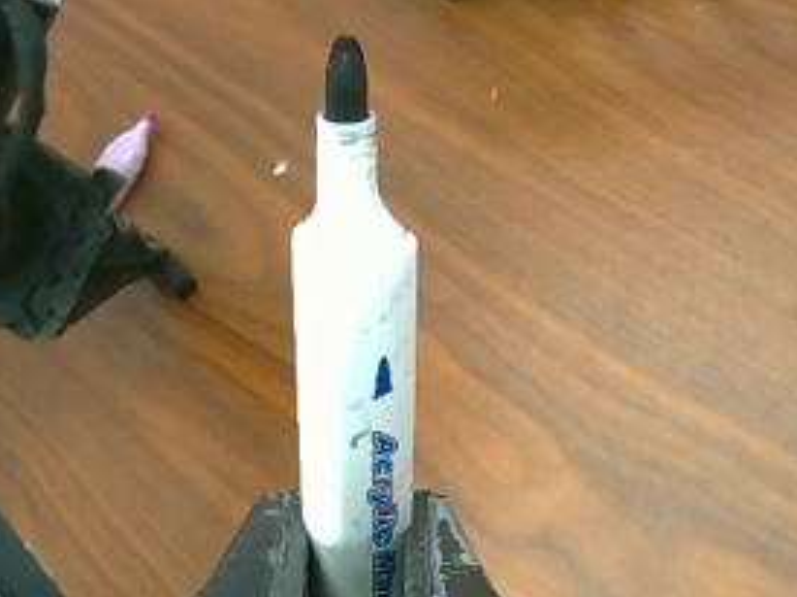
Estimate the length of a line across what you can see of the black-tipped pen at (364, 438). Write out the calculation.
True span ≈ 1.2 cm
Endpoints: (301, 438), (414, 438)
Apparent span = 414 - 301 = 113 px
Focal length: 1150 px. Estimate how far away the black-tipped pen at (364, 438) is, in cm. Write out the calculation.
Depth = focal length × true span / apparent span = 1150 × 1.2 / 113 = 12.2 cm
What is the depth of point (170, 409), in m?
0.53
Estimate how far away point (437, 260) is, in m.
0.49
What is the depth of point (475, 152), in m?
0.50
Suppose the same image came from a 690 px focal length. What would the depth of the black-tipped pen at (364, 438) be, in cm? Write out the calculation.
Depth = focal length × true span / apparent span = 690 × 1.2 / 113 = 7.3 cm
